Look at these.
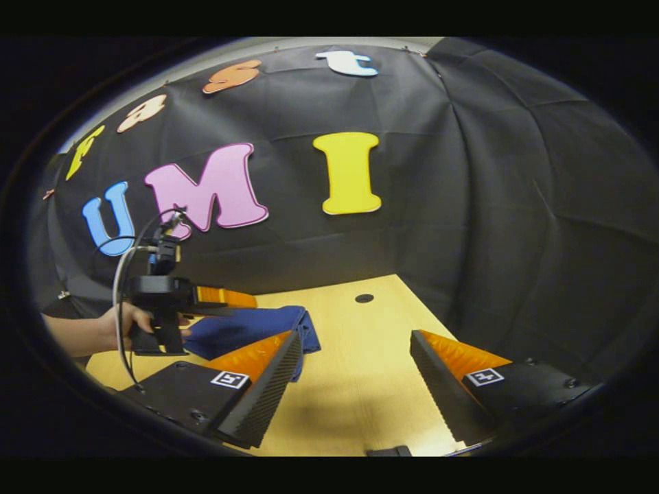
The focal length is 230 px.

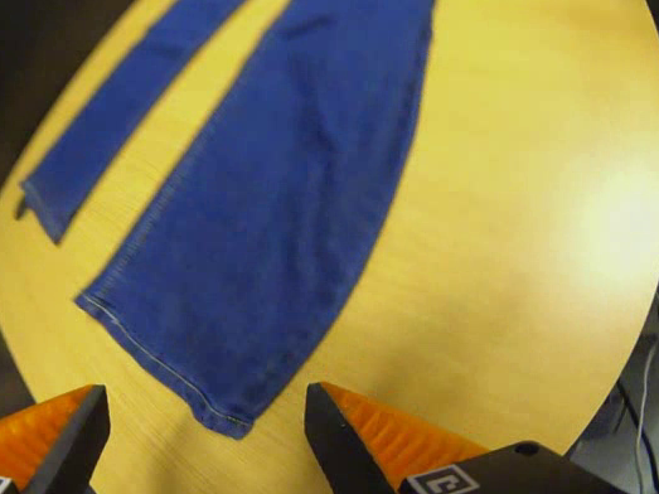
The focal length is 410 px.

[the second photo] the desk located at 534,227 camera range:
19.2 cm
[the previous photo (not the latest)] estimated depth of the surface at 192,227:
57.1 cm
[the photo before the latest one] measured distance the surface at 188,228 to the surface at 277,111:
45.8 cm
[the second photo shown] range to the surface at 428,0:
26.6 cm
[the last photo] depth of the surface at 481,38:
23.9 cm
